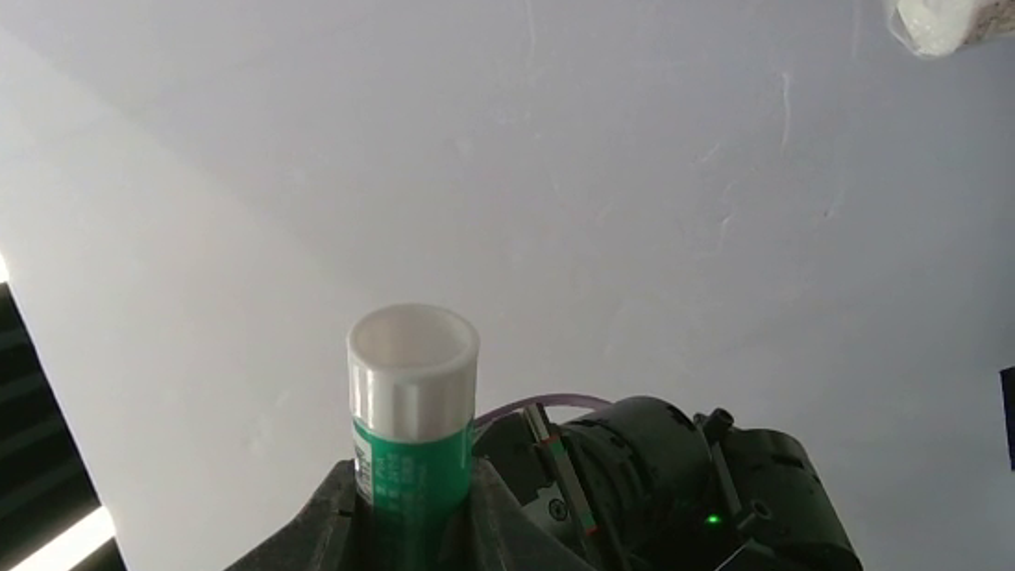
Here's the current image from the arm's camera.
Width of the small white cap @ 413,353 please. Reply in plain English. About 1.8 centimetres across.
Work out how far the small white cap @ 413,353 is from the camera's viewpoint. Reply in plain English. It's about 10.4 centimetres away.
